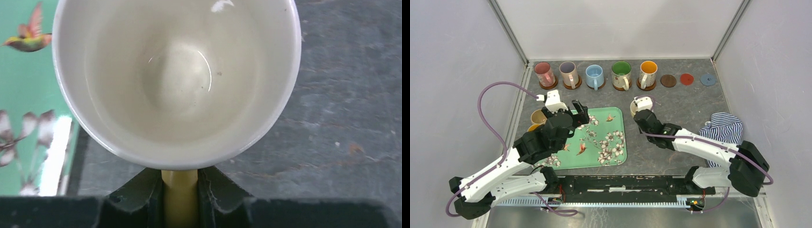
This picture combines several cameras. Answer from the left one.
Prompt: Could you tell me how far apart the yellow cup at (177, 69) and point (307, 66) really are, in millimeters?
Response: 209 mm

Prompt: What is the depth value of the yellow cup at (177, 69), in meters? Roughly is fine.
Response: 0.13 m

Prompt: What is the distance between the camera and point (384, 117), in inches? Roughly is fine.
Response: 12 in

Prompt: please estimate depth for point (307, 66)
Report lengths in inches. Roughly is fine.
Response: 11 in

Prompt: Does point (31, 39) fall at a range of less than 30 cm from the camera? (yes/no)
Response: yes

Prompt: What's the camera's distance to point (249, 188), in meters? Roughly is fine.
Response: 0.26 m

